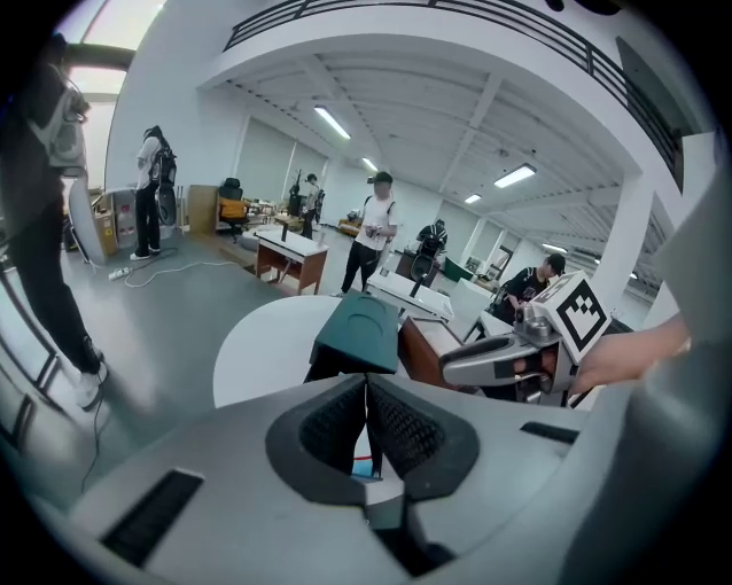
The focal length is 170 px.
1. how far apart the surface at (509, 224) and the surface at (414, 372)
I need it in m. Format: JSON
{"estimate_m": 7.09}
2. Where along the depth axis is the surface at (379, 356), counting from the camera? I need it in m. Format: JSON
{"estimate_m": 0.31}
3. what depth is the surface at (509, 224) at
I need it in m. Format: JSON
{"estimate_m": 4.81}
4. quick q: the surface at (209, 239) under 4 meters from the cam? Format: JSON
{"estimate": true}
5. Along the viewing direction, how far away is the surface at (425, 172)? I need it in m. Format: JSON
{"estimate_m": 4.49}
